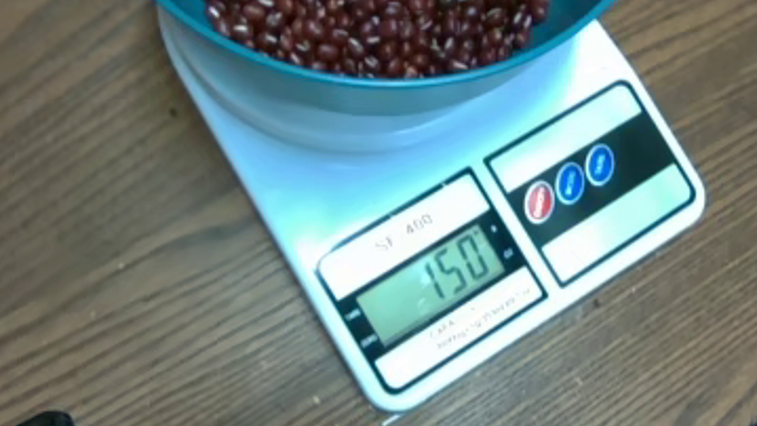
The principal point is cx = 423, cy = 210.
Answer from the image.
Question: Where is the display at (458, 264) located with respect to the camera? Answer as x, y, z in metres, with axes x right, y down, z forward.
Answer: (0.013, 0.019, 0.247)

